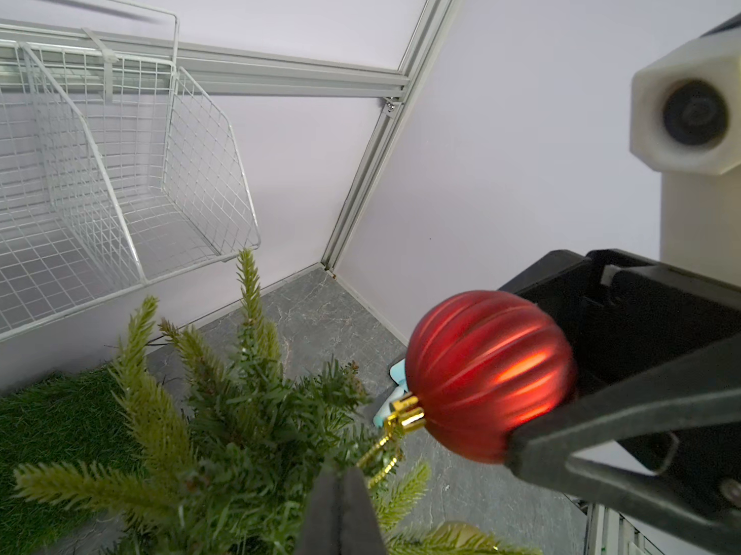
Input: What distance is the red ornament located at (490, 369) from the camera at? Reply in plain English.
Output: Along the camera's viewing axis, the red ornament located at (490, 369) is 9.9 cm out.
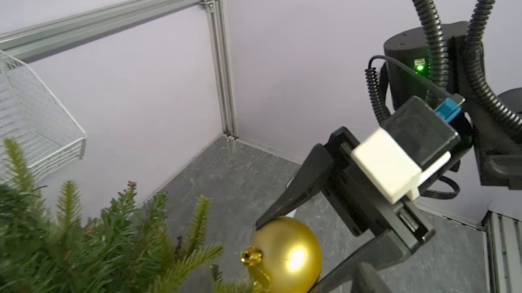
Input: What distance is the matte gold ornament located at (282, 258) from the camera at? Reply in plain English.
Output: Along the camera's viewing axis, the matte gold ornament located at (282, 258) is 18.8 cm out.
